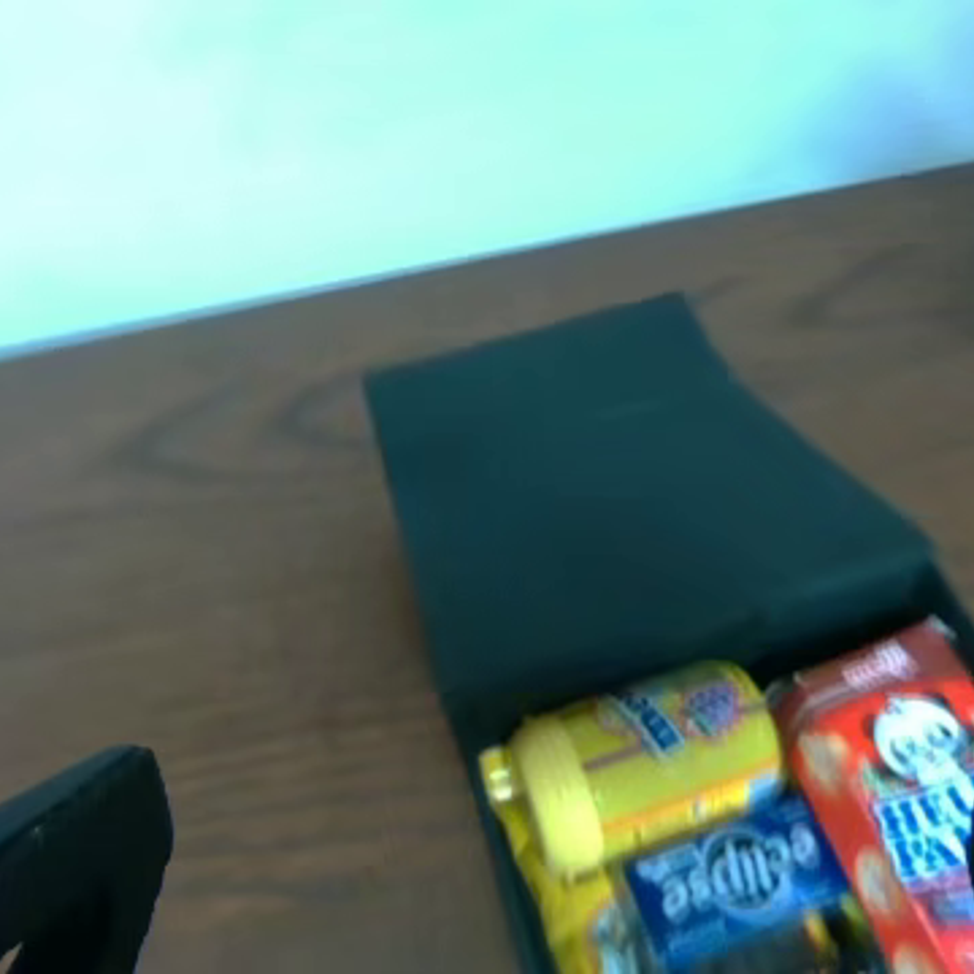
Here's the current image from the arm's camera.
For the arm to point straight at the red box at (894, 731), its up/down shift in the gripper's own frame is 13.8 cm down.
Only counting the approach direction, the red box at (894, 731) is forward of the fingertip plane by 16.7 cm.
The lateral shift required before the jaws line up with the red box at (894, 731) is 11.6 cm to the right.
